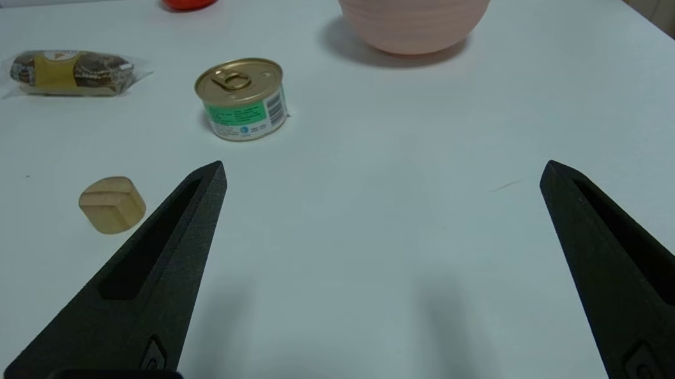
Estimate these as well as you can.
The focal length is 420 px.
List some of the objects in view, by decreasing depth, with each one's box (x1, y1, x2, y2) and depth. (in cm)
tin can: [195, 58, 287, 142], 29.4 cm
wooden block: [79, 177, 146, 234], 24.8 cm

